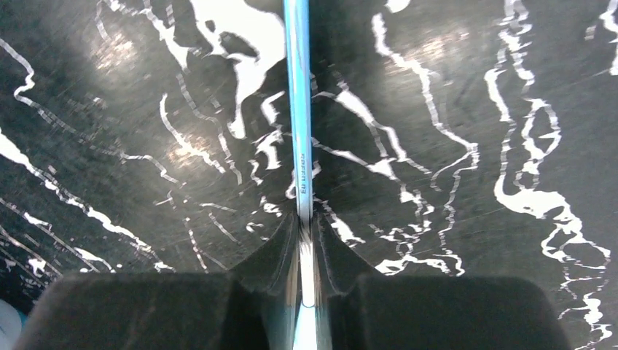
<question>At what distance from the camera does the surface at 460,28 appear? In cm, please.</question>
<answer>9.9 cm</answer>
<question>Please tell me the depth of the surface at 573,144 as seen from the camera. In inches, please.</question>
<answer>4.7 in</answer>
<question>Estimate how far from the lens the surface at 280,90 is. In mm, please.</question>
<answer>116 mm</answer>
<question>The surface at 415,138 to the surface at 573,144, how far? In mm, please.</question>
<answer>60 mm</answer>
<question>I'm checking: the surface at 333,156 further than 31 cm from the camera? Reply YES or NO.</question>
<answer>NO</answer>
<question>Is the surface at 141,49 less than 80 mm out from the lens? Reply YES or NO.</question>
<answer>NO</answer>
